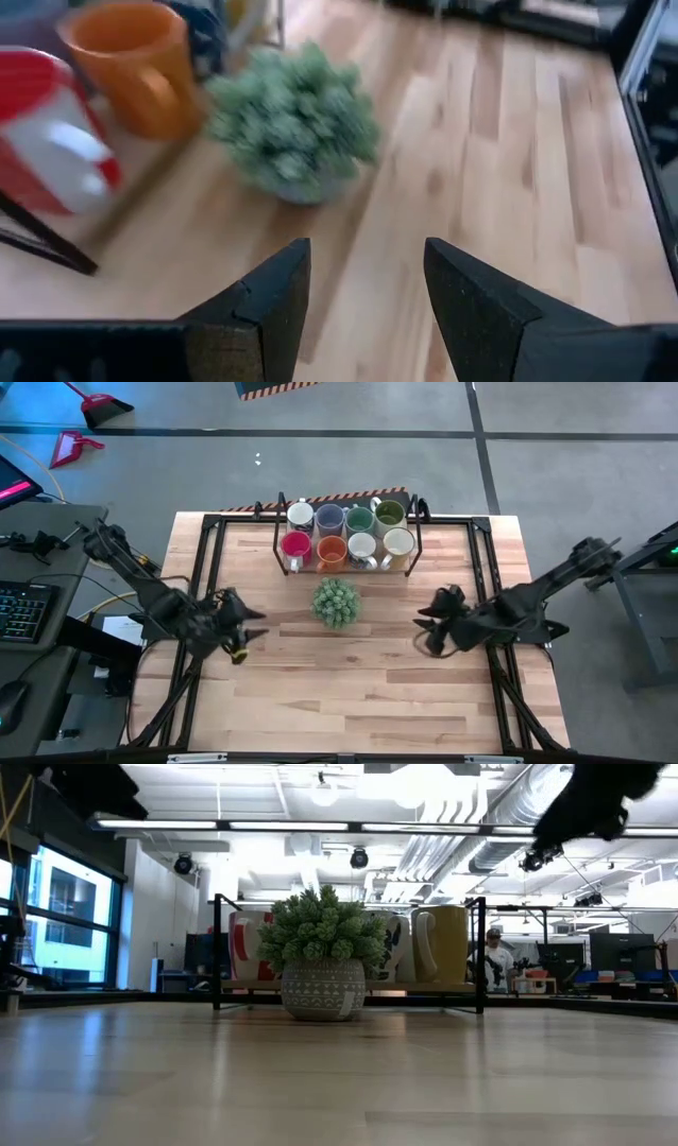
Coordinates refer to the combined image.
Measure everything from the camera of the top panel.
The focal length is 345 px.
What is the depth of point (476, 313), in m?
0.08
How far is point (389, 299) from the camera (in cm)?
30.6
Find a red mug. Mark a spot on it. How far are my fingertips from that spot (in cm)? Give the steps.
Where the fingertips would meet: pixel (373, 254), depth: about 11.0 cm
Red mug: pixel (43, 138), depth: about 21.1 cm
Forward = object depth - fingertip depth = 21.1 - 11.0 = 10.1 cm
Right of the fingertips: about -19.5 cm
Down from the fingertips: about -5.3 cm
Distance = sqrt(forward^2 + right^2 + down^2) = sqrt(10.1^2 + (-19.5)^2 + (-5.3)^2) = 22.6 cm
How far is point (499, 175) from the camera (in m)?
0.41
